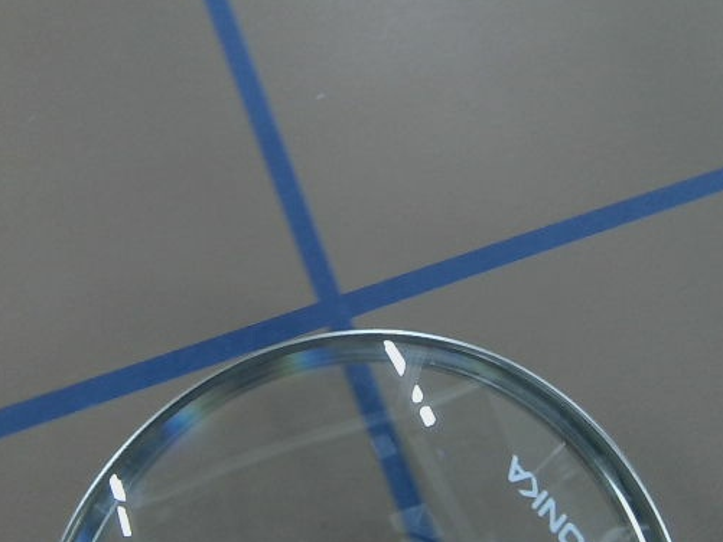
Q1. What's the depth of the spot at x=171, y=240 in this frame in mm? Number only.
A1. 263

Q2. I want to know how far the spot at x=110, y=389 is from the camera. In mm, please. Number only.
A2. 247

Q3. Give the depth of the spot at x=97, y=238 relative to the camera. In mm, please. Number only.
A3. 260

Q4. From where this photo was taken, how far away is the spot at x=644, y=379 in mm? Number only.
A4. 277

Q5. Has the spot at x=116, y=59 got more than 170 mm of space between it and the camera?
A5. yep

